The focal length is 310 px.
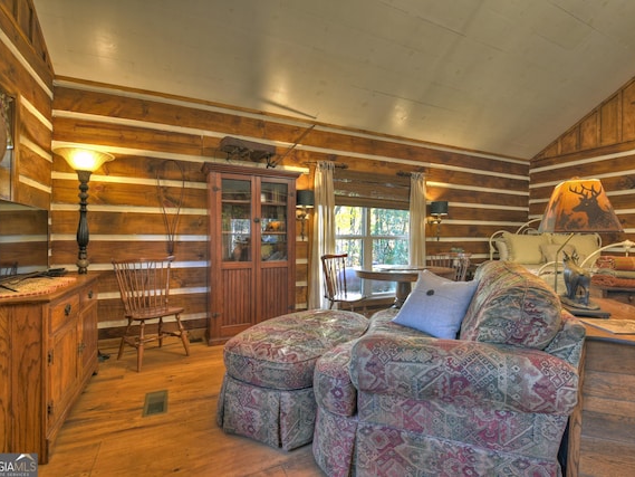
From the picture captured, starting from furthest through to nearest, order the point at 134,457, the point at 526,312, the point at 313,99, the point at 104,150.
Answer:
the point at 313,99 → the point at 104,150 → the point at 134,457 → the point at 526,312

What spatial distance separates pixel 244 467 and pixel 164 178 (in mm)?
2722

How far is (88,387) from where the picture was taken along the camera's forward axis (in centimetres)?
230

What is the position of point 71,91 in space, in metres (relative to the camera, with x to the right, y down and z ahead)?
(-2.26, -1.36, 2.93)

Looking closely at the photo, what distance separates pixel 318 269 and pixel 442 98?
8.74 ft

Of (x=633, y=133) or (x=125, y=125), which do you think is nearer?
(x=125, y=125)

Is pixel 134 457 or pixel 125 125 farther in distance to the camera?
pixel 125 125

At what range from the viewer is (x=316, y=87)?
344 centimetres

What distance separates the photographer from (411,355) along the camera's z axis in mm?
1221

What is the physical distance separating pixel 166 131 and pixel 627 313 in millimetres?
3857

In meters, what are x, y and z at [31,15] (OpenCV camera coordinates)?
(-2.19, -1.72, 2.45)

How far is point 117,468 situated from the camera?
1521 millimetres

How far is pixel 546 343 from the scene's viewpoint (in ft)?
3.88

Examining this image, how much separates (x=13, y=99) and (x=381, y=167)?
368 cm

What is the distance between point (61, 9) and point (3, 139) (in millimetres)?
1614

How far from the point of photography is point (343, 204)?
13.6 feet

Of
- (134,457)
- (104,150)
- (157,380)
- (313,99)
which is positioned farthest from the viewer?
(313,99)

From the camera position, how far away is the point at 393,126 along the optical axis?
166 inches

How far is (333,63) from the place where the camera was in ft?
10.5

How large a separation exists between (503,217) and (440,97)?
2.59 metres

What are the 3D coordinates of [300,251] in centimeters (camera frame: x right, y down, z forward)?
(-20, 17, 396)

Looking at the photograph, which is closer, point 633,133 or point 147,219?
point 147,219

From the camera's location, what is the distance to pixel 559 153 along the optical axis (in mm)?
5048
